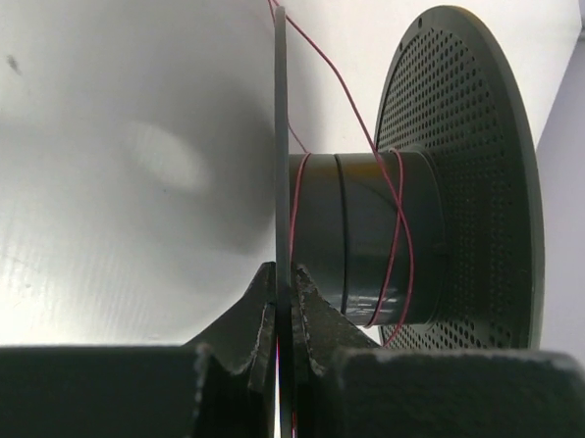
> how much behind the spot at 168,105 is the spot at 193,270
A. 91 mm
B. 45 mm
B
> Could you estimate how far the spot at 77,139 is from the camera?
A. 187 mm
B. 120 mm
A
> Give an estimate of the distance between the spot at 68,205 and the spot at 193,270.
A. 130 mm
B. 88 mm
B
> Estimate the true distance between the spot at 524,180 and the spot at 424,55.
A. 163 mm
B. 87 mm
B
> Which one is closer to the lens, the spot at 68,205 or the spot at 524,180, in this image?
A. the spot at 524,180
B. the spot at 68,205
A
